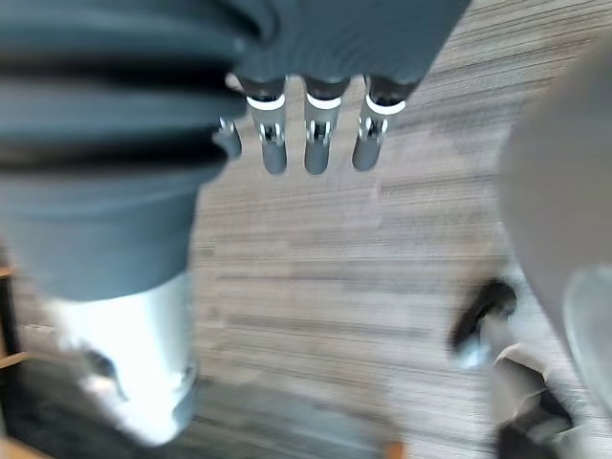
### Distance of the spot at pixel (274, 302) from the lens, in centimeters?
approx. 76.1 cm

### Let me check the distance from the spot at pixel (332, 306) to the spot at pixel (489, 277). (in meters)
approx. 0.329 m

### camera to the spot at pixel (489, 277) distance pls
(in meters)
approx. 0.554 m

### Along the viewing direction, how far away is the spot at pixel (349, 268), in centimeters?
approx. 66.1 cm

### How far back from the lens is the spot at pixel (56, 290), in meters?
approx. 0.069 m

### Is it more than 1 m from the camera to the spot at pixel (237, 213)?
no

